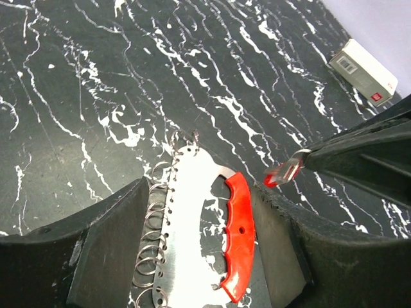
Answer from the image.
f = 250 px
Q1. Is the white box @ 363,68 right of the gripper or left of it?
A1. Right.

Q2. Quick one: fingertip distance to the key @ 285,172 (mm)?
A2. 88 millimeters.

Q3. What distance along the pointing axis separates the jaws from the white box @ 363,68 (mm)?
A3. 295 millimeters.

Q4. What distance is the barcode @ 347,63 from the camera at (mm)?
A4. 420 millimeters.

